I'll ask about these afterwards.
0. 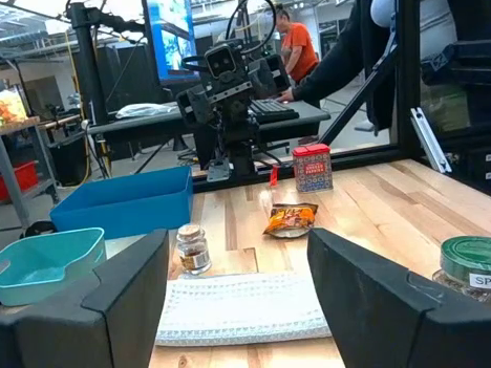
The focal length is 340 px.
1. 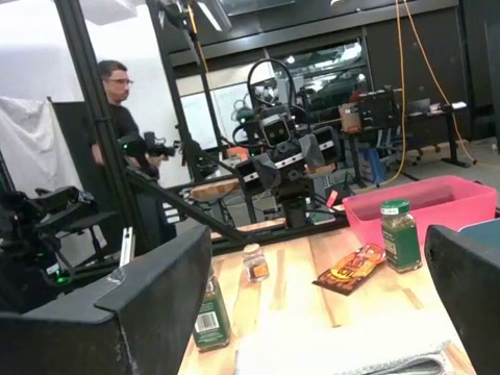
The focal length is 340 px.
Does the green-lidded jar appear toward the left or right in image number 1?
Right.
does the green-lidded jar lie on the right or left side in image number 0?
Right.
